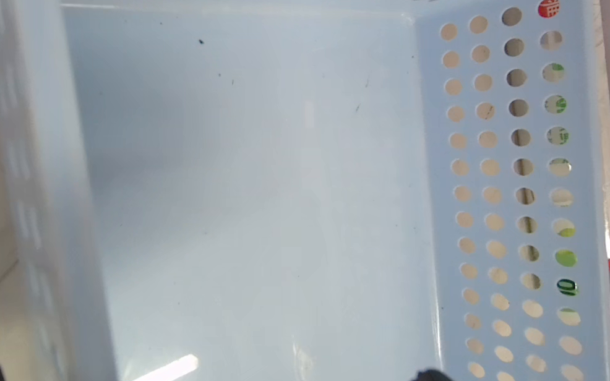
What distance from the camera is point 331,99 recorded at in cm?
20.8

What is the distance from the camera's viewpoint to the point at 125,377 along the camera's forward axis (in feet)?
0.450

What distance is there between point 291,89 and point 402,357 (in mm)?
167

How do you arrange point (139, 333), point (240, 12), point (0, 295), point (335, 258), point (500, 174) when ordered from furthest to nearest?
point (500, 174)
point (335, 258)
point (240, 12)
point (139, 333)
point (0, 295)

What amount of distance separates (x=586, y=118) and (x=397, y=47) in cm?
9.0

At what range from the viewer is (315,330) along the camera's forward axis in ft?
0.692

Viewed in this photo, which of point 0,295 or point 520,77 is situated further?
point 520,77

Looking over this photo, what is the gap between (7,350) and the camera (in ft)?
0.364

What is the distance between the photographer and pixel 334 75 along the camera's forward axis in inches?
8.21

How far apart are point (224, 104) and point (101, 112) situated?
0.051m

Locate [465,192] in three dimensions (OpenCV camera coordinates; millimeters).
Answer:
(85, 0, 257)

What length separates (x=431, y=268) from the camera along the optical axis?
0.280m

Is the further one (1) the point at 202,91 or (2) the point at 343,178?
(2) the point at 343,178

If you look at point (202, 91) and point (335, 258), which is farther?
point (335, 258)

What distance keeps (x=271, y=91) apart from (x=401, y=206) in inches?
4.47

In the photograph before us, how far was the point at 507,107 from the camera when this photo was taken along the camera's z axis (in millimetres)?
235

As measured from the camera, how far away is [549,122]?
227 millimetres

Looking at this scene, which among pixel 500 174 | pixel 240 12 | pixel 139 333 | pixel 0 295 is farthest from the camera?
pixel 500 174

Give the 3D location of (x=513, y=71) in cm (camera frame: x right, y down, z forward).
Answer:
(10.0, -5.7, 23.2)

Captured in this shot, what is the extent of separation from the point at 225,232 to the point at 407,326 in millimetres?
149

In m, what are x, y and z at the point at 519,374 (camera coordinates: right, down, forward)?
(0.110, 0.091, 0.262)

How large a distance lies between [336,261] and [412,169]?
0.258ft

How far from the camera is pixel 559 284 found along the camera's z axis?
241 mm
